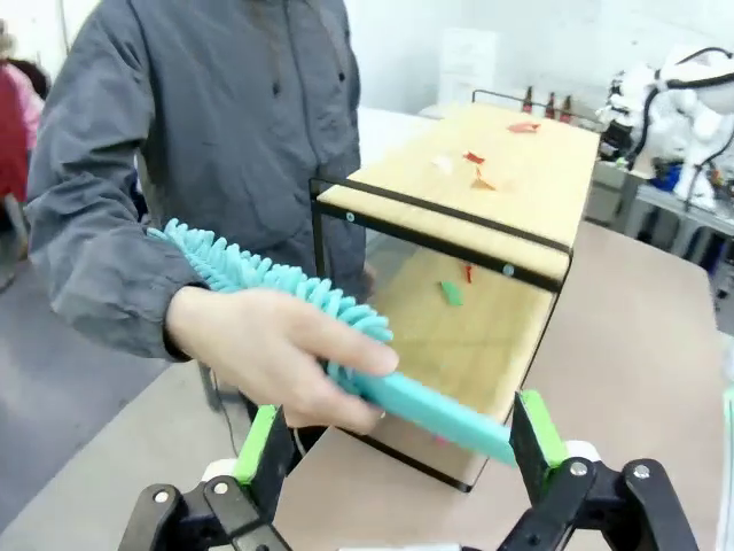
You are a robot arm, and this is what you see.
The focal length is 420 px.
1. What depth does the camera see pixel [161, 215] at? A rough figure will do. Answer in a sentence.
In camera coordinates, pixel [161, 215] has a depth of 0.49 m.
2. Between pixel [504, 269] and pixel [632, 409], which is further from where the shot was taken? Answer in a sentence.
Ranking pixel [632, 409] and pixel [504, 269] by depth, the farther comes out as pixel [632, 409].
3. Could you estimate how far pixel [48, 212] is from the camera? A rough figure will do. Answer in a sentence.
Seen from the camera, pixel [48, 212] lies at a depth of 0.28 m.
4. Depth check: is pixel [369, 413] in front of pixel [473, 393] from the camera's point of view? Yes or no?
Yes
5. Between pixel [504, 269] and pixel [332, 331], what's the distance? A rough figure will do. Answer in a sentence.
The actual distance between pixel [504, 269] and pixel [332, 331] is close to 0.13 m.
6. Checking: how far is pixel [332, 331] from my camera right now? A rough figure will do. Answer in a sentence.
The z-distance from the camera to pixel [332, 331] is 0.23 m.
7. How much distance lies between pixel [161, 215] and pixel [48, 212], point to point? A rough figure will do. Answer in a sentence.
The direct distance between pixel [161, 215] and pixel [48, 212] works out to 0.21 m.
